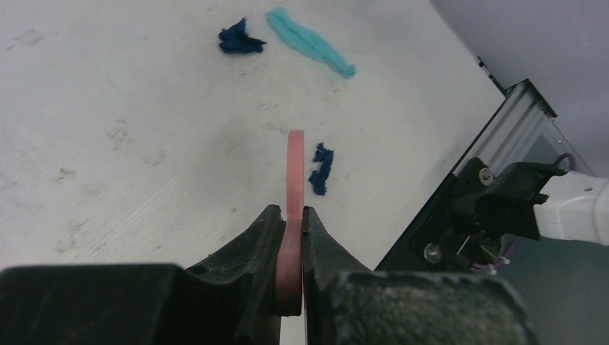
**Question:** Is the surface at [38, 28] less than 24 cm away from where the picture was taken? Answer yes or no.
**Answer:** No.

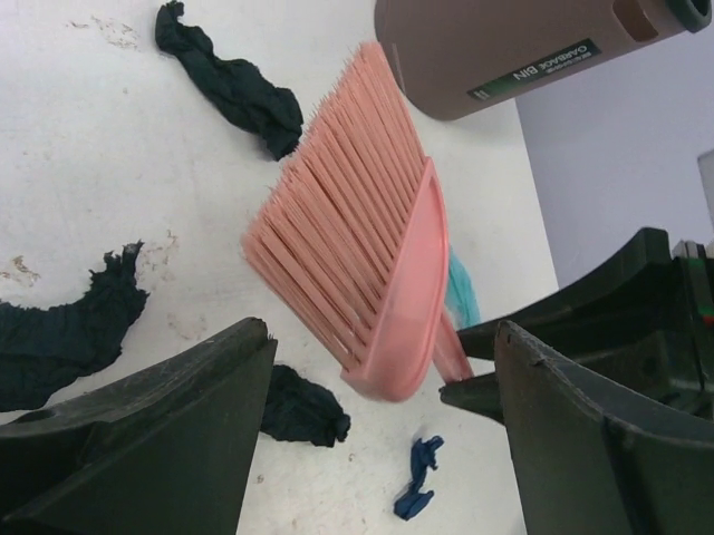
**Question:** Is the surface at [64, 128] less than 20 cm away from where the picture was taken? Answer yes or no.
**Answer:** No.

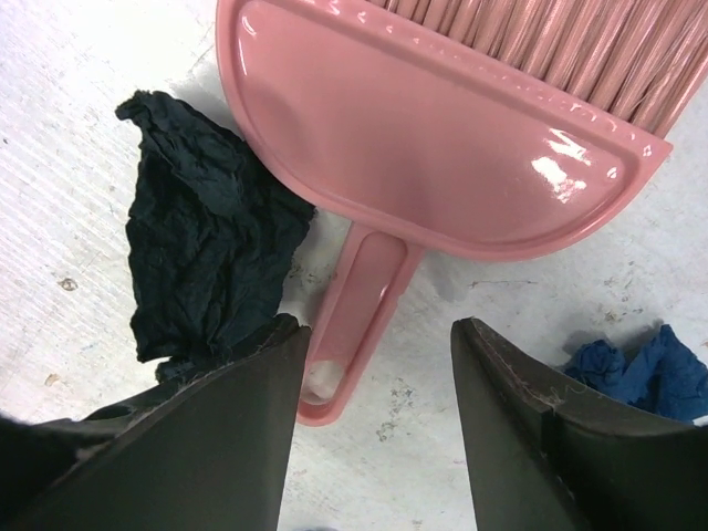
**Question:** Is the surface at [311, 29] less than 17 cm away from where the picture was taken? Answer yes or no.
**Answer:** Yes.

